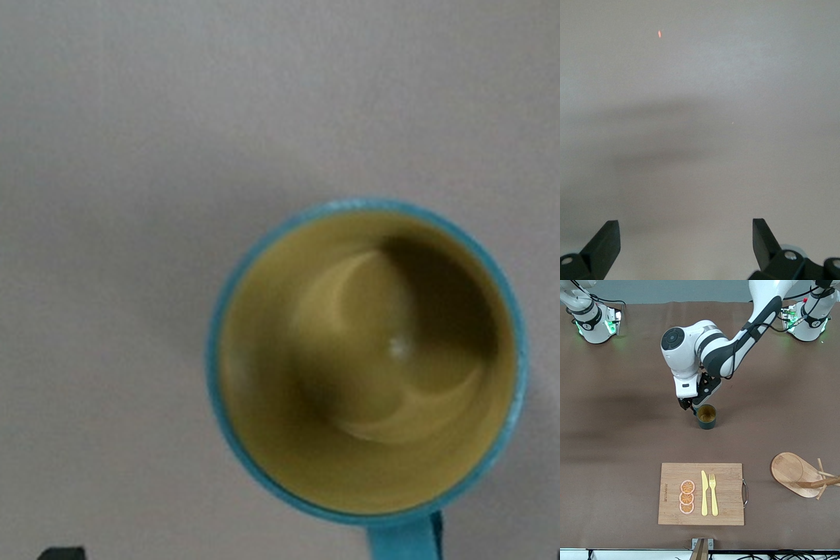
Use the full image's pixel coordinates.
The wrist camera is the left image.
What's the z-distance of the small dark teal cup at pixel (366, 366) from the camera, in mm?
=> Close to 296 millimetres.
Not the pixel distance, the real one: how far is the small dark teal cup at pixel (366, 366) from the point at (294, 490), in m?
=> About 0.095 metres.
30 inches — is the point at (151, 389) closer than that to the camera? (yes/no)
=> yes
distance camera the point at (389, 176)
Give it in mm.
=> Looks like 300 millimetres.
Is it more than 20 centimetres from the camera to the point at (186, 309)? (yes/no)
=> yes
